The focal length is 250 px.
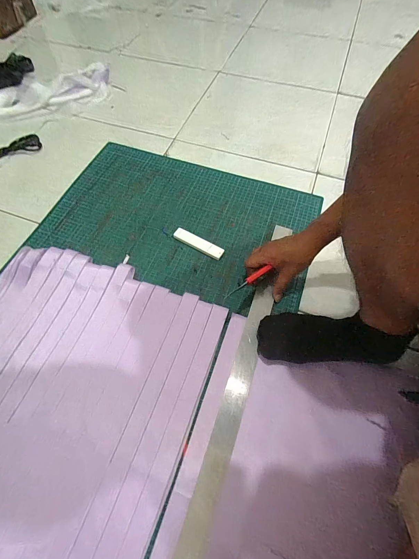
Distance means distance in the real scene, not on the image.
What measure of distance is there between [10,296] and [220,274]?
42.0 centimetres

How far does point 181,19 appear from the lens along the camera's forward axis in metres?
1.223

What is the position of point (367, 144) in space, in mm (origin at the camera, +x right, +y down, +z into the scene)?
(120, -103, 220)

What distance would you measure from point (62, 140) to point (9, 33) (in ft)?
2.349

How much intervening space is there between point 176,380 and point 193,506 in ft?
0.573

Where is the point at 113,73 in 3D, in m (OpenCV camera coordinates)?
(-0.375, -0.782, 1.009)

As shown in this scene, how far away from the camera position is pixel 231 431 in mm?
400

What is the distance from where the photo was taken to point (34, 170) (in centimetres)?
65.6

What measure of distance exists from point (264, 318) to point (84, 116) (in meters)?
0.793

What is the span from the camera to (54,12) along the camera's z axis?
1130 mm

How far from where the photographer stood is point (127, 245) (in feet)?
1.826

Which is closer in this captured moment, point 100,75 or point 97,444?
point 97,444

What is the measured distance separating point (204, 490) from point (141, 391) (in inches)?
6.70

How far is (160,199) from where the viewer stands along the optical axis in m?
0.627

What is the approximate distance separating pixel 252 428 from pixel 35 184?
749mm

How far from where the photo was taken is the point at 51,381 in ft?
1.265

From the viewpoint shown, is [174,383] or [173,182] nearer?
[174,383]

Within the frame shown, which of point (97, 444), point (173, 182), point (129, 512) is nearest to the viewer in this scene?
point (129, 512)

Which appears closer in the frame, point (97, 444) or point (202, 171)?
point (97, 444)

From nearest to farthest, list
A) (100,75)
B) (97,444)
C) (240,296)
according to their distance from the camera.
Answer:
1. (97,444)
2. (240,296)
3. (100,75)

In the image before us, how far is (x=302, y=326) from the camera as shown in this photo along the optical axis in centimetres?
47.4

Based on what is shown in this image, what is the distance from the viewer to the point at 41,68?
109.1 cm

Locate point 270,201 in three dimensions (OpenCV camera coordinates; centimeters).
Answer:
(14.1, -18.4, 65.0)
